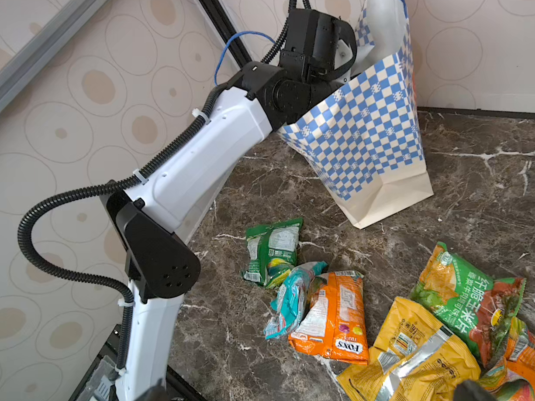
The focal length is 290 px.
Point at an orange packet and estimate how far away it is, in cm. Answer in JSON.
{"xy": [329, 333], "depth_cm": 46.8}
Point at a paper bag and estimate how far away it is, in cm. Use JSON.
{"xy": [356, 137], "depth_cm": 41.2}
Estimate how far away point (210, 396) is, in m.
0.557
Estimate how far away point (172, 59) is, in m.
0.695
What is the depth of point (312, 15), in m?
0.365
